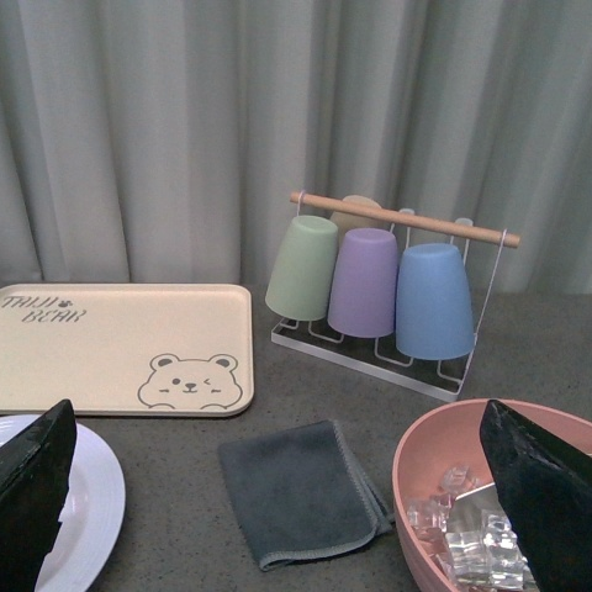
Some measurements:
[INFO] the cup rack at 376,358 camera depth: 59 centimeters.
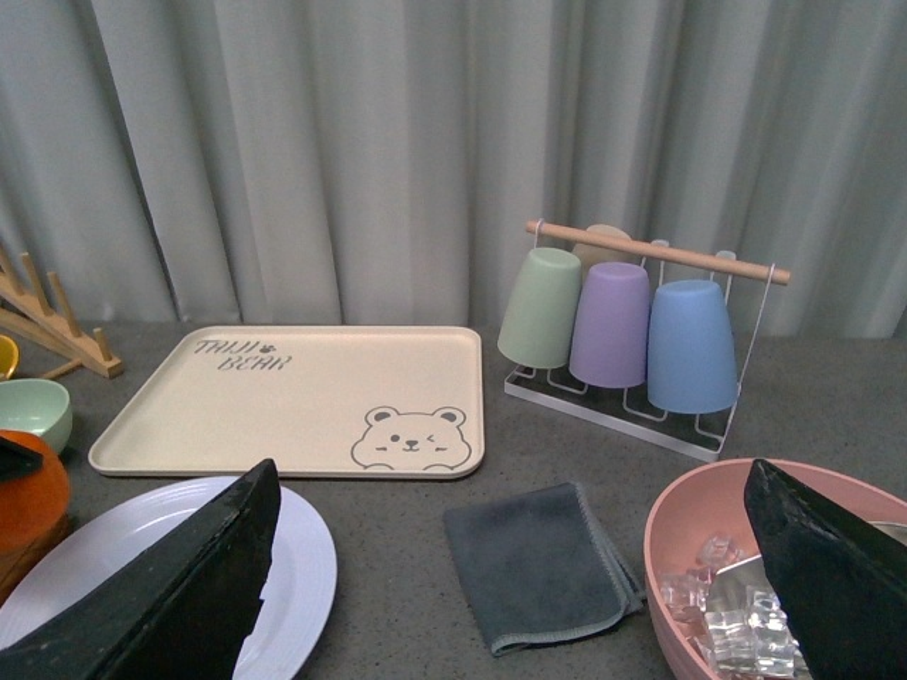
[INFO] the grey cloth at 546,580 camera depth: 42 centimeters.
